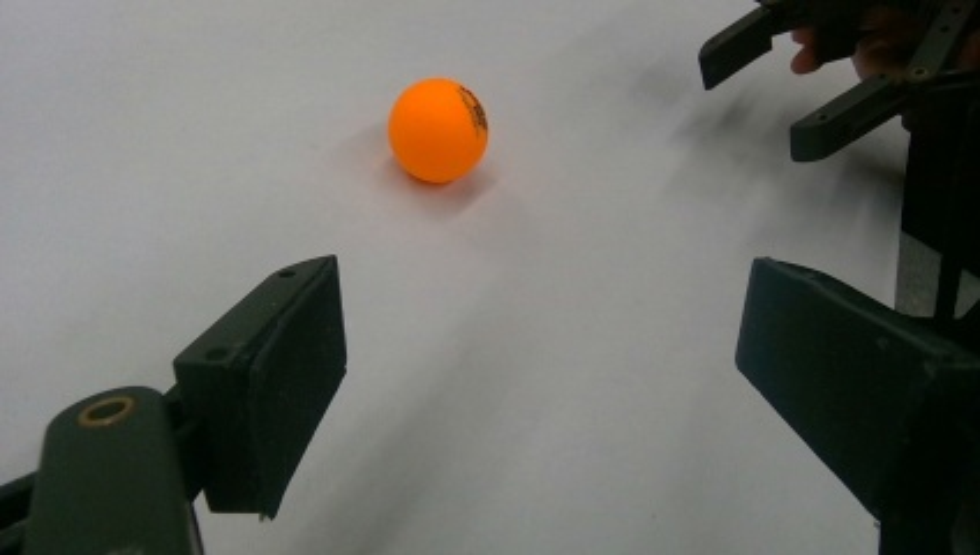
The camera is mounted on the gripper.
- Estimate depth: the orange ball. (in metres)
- about 0.187 m
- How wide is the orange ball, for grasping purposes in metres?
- about 0.037 m
